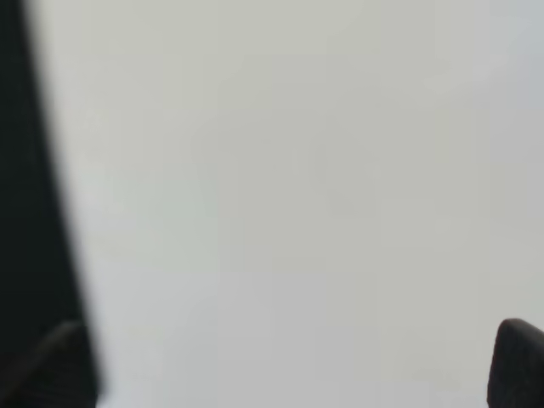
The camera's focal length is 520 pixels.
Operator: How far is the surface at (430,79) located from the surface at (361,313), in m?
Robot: 0.12 metres
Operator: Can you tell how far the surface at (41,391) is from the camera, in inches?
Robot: 4 inches
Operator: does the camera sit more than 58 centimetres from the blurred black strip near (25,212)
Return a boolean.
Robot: False
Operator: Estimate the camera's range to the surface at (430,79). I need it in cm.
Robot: 24 centimetres
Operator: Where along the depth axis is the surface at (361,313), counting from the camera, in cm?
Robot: 27 centimetres
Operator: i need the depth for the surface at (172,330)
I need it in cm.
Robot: 28 centimetres
